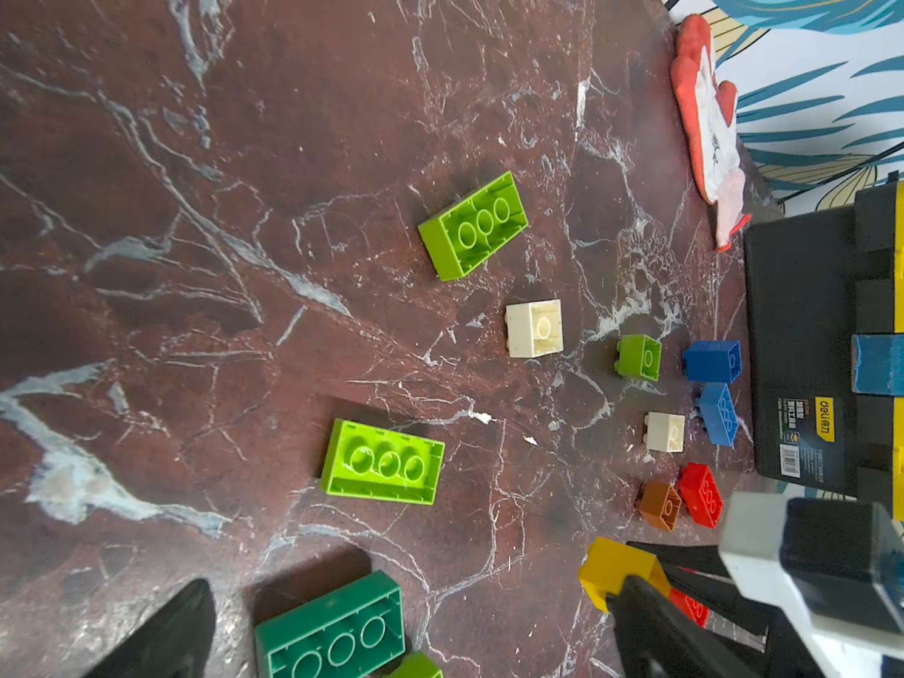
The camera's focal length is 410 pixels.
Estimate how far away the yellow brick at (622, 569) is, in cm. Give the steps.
True span ≈ 4.5 cm
Endpoints: (580, 580), (658, 561)
Span in the image = √((658 - 580)² + (580 - 561)²) = 80 px
Distance from the camera = focal length × true span / span in the image = 410 × 4.5 / 80 = 23.1 cm
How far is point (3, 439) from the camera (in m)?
0.13
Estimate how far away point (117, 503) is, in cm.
15.1
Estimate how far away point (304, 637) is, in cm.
17.6
